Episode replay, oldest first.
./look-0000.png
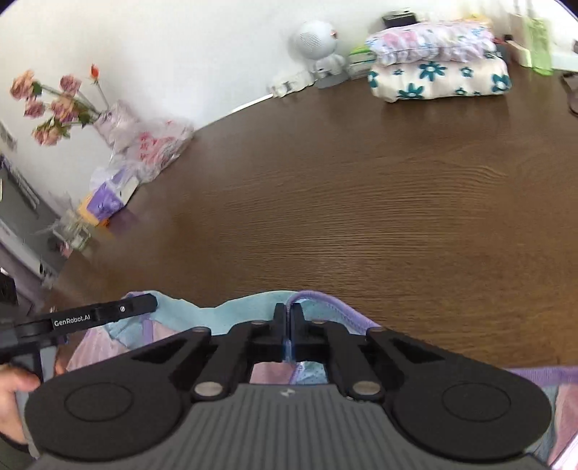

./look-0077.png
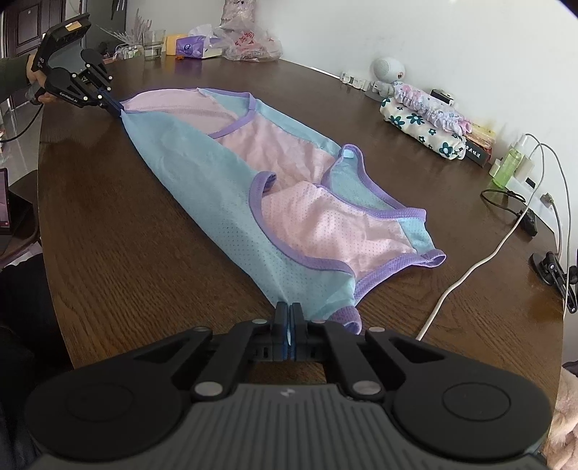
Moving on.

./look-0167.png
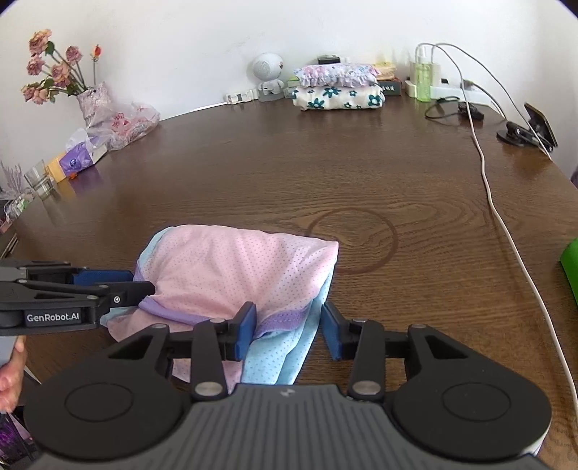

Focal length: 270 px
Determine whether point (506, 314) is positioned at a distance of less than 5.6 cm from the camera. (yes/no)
no
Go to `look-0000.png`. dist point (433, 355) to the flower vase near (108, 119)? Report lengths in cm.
93.4 cm
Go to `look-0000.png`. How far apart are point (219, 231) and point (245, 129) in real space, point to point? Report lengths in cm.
27.4 cm
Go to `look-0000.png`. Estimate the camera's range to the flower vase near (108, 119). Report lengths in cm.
63.7 cm
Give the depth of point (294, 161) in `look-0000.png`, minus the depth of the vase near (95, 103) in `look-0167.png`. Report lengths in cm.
-38.5 cm
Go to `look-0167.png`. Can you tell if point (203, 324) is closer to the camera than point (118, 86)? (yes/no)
yes
